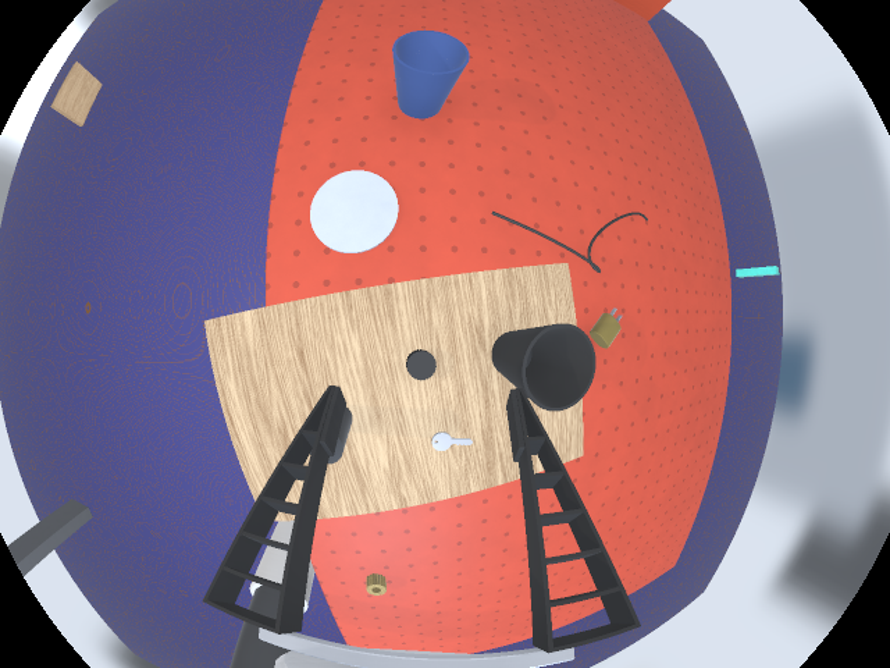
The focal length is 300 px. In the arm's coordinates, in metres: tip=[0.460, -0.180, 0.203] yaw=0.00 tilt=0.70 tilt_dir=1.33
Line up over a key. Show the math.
Key: at (447, 441)
Going straight down, the gripper lands at: (403, 352)
Gap right in the picture ≈ 0.045 m
Gap up in the picture ≈ -0.099 m
Picture right, in the arm's axes = (cos(yaw), sin(yaw)) = (cos(0.00), sin(0.00)) = (1.000, 0.000)
Picture up, in the arm's axes = (-sin(yaw), cos(yaw)) = (0.000, 1.000)
Move = gap right · picture right + gap up · picture up = 0.045 · (1.000, 0.000) + (-0.099) · (0.000, 1.000) = (0.045, -0.099) m
Goal = tip + move = (0.460, -0.180) + (0.045, -0.099) = (0.505, -0.279) m
Length of the move = √(0.045² + (-0.099)²) = 0.109 m
Lined up before the move (within 0.02 m)? 0.109 ≥ 0.02, so no
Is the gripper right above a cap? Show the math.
Cap: at (420, 365)
Going straight down, the gripper lands at: (403, 352)
Gap right in the picture ≈ 0.016 m
Gap up in the picture ≈ -0.011 m
Picture right, in the arm's axes = (cos(yaw), sin(yaw)) = (cos(0.00), sin(0.00)) = (1.000, 0.000)
Picture up, in the arm's axes = (-sin(yaw), cos(yaw)) = (0.000, 1.000)
Move = gap right · picture right + gap up · picture up = 0.016 · (1.000, 0.000) + (-0.011) · (0.000, 1.000) = (0.016, -0.011) m
Goal = tip + move = (0.460, -0.180) + (0.016, -0.011) = (0.476, -0.191) m
Length of the move = √(0.016² + (-0.011)²) = 0.019 m
Lined up (within 0.02 m)? 0.019 < 0.02, so yes
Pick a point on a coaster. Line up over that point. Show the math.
Coaster: at (353, 212)
Going straight down, the gripper lands at: (403, 352)
Gap right in the picture ≈ -0.054 m
Gap up in the picture ≈ 0.144 m
Picture right, in the arm's axes = (cos(yaw), sin(yaw)) = (cos(0.00), sin(0.00)) = (1.000, 0.000)
Picture up, in the arm's axes = (-sin(yaw), cos(yaw)) = (0.000, 1.000)
Move = gap right · picture right + gap up · picture up = -0.054 · (1.000, 0.000) + 0.144 · (0.000, 1.000) = (-0.054, 0.144) m
Goal = tip + move = (0.460, -0.180) + (-0.054, 0.144) = (0.406, -0.036) m
Length of the move = √((-0.054)² + 0.144²) = 0.154 m
Lined up before the move (within 0.02 m)? 0.154 ≥ 0.02, so no
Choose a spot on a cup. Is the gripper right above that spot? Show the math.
Cup: at (548, 363)
Going straight down, the gripper lands at: (403, 352)
Gap right in the picture ≈ 0.144 m
Gap up in the picture ≈ -0.010 m
Picture right, in the arm's axes = (cos(yaw), sin(yaw)) = (cos(0.00), sin(0.00)) = (1.000, 0.000)
Picture up, in the arm's axes = (-sin(yaw), cos(yaw)) = (0.000, 1.000)
Move = gap right · picture right + gap up · picture up = 0.144 · (1.000, 0.000) + (-0.010) · (0.000, 1.000) = (0.144, -0.010) m
Goal = tip + move = (0.460, -0.180) + (0.144, -0.010) = (0.604, -0.190) m
Length of the move = √(0.144² + (-0.010)²) = 0.144 m
Lined up (within 0.02 m)? 0.144 ≥ 0.02, so no
